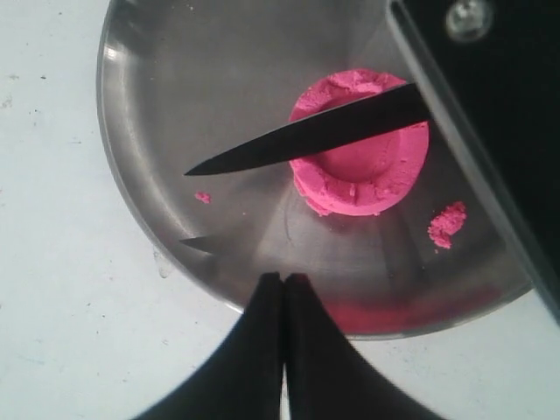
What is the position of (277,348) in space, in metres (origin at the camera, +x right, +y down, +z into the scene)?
(0.000, 0.029, 0.081)

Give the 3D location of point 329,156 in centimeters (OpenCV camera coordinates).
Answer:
(2.2, -1.5, 18.9)

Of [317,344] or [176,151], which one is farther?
[176,151]

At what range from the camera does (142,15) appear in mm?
239

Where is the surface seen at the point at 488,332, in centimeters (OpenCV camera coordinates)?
(9.5, 6.5, 19.7)

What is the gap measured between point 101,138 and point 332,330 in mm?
203

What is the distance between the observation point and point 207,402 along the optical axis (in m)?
0.062

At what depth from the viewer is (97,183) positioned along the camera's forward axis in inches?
9.57

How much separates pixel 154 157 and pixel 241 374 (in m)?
0.179

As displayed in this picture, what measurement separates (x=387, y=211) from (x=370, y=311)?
0.048 metres

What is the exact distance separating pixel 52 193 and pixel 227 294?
0.396 feet

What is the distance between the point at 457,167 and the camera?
0.671 feet

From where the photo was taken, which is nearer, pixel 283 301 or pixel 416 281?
pixel 283 301

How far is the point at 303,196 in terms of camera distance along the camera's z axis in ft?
0.711

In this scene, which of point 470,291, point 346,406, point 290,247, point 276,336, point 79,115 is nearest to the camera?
point 346,406

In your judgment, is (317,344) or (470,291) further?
(470,291)

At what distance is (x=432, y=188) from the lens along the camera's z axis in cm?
20.5

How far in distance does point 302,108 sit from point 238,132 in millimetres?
50

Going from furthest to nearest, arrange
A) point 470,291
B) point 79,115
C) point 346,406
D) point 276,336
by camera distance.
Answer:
point 79,115, point 470,291, point 276,336, point 346,406

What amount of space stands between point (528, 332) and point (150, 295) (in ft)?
0.601

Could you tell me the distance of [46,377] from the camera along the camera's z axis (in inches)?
9.25

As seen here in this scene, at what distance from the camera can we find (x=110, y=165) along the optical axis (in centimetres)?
22.6

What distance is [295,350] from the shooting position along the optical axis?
80 millimetres
